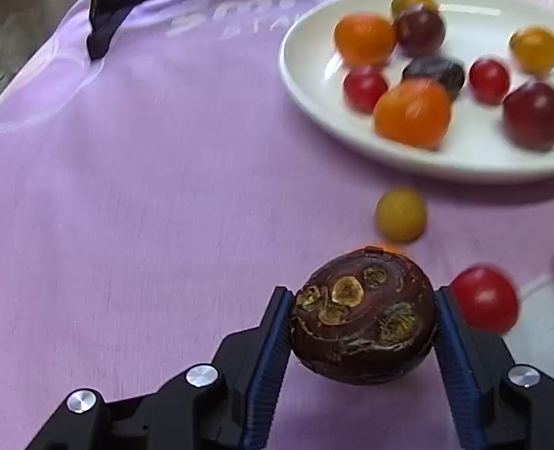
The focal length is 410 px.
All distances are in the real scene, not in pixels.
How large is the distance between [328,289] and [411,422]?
0.078m

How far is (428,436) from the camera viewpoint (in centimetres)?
13.9

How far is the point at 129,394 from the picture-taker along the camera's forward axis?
0.564ft

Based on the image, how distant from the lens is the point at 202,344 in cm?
18.2

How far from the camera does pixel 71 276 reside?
0.218 metres

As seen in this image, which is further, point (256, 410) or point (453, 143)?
point (453, 143)

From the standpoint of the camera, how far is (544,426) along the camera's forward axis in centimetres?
5.5

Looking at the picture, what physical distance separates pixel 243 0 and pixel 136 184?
0.882 feet

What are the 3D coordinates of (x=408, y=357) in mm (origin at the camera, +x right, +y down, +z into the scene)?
(32, 34, 95)

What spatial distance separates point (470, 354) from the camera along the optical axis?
0.080 m

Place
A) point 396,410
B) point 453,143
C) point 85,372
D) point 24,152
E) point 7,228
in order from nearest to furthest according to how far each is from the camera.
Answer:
point 396,410 < point 85,372 < point 453,143 < point 7,228 < point 24,152

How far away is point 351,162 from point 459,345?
162 mm

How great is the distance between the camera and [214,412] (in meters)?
0.077

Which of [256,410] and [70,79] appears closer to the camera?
[256,410]

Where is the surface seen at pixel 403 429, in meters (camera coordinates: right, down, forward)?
(0.046, 0.082, 0.143)

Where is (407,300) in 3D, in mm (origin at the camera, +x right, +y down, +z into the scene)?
(33, 20, 102)

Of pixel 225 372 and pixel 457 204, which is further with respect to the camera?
pixel 457 204

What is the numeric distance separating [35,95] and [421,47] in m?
0.370

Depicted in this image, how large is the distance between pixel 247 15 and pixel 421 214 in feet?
0.963

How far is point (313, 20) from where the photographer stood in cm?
29.6

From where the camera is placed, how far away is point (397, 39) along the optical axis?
0.273 meters

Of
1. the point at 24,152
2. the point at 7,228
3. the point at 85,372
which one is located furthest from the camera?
the point at 24,152

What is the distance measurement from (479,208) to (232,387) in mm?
168
